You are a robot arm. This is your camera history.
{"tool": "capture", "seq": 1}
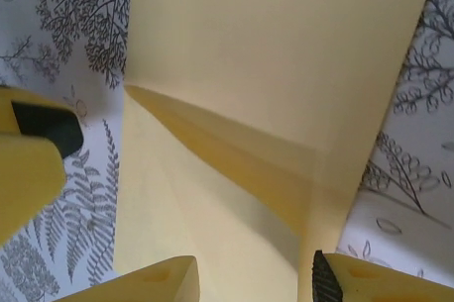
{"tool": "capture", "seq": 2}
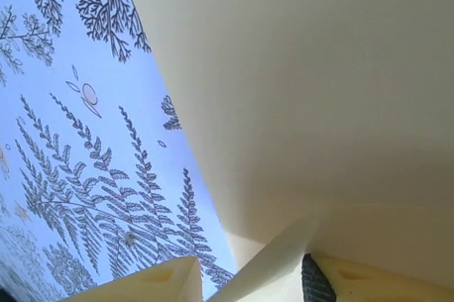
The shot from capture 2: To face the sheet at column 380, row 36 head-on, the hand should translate 1 inch to the right and 2 inches up.
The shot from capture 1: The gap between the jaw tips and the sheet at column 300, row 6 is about 3 inches.
